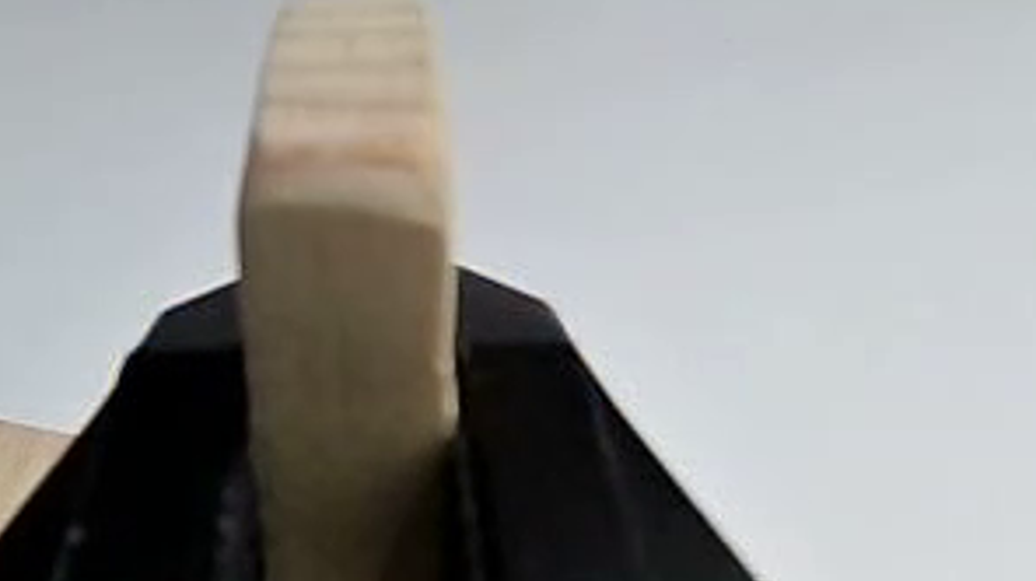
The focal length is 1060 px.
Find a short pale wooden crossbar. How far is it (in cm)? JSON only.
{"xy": [344, 183], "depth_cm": 6.2}
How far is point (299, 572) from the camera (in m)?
0.071
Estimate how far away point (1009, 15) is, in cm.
36.8
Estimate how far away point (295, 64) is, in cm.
7.1
